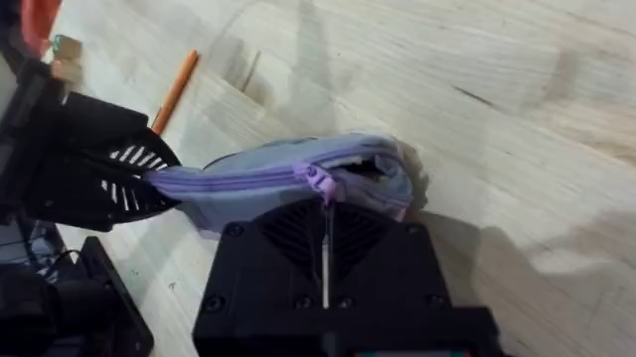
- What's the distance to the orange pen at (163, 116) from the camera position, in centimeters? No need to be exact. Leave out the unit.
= 44
